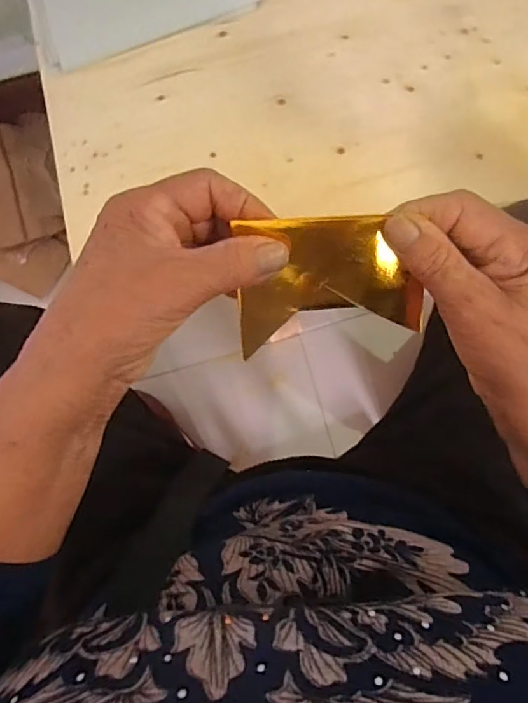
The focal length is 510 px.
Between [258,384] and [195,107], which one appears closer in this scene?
[195,107]

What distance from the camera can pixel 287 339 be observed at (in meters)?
0.899

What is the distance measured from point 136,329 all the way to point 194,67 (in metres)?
0.484

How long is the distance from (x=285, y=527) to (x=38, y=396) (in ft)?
0.520

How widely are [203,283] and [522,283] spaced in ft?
0.453

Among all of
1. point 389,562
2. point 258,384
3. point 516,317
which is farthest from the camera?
point 258,384

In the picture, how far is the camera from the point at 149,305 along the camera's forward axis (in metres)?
0.216

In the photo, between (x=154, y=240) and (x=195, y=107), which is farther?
(x=195, y=107)

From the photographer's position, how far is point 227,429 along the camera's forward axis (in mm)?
885

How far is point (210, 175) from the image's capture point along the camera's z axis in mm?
235

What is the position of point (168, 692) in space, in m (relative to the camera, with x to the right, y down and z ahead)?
(-0.035, 0.128, 0.202)

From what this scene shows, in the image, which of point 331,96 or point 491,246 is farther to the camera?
point 331,96

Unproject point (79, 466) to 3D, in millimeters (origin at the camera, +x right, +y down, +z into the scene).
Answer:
(-88, 54, 254)

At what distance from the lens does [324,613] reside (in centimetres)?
22.1

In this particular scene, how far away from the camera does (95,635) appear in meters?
0.234

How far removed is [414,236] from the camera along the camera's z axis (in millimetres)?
223

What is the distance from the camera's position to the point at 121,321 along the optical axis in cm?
21.4

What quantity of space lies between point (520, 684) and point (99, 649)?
166 mm

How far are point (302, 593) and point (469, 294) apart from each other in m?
0.173

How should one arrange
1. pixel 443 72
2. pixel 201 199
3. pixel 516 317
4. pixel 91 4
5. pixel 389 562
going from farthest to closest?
pixel 91 4, pixel 443 72, pixel 389 562, pixel 201 199, pixel 516 317

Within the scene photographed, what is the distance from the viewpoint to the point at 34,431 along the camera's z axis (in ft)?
0.737

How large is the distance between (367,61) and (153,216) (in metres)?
0.443

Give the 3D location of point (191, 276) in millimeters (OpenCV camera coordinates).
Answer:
(-31, -33, 220)
